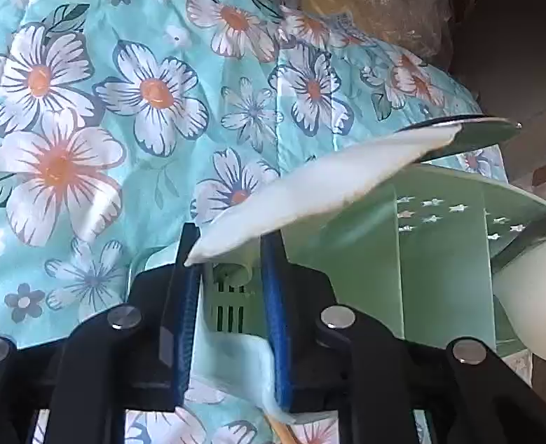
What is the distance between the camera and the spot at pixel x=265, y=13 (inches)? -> 11.2
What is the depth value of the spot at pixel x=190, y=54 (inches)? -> 9.6
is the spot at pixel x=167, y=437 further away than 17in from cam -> no
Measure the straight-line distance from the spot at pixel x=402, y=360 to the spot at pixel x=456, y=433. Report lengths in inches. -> 0.7
